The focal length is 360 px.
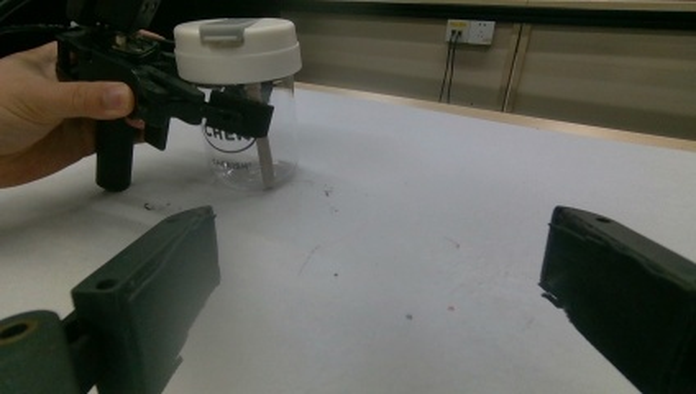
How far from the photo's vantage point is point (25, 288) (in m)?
0.193

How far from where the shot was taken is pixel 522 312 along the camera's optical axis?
0.181 metres

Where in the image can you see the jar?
(245,148)

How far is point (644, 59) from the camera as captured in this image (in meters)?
1.182

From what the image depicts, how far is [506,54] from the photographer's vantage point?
1.356 m

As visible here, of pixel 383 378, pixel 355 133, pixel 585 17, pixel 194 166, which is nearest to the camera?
pixel 383 378

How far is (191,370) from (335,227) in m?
0.119

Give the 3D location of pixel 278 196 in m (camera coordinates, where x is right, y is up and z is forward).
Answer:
(-0.053, 0.000, 0.275)

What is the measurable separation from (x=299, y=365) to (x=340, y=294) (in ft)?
0.146

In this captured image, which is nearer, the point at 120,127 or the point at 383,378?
the point at 383,378

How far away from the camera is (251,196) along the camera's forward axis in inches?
10.83

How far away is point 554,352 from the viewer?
162 mm

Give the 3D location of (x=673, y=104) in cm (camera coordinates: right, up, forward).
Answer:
(111.1, 31.4, 120.7)

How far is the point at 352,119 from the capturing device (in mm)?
416

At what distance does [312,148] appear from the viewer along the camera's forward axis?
349 millimetres

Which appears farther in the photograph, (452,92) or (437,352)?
(452,92)

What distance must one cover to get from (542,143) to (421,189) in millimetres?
165

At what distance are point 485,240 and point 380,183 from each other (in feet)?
0.315
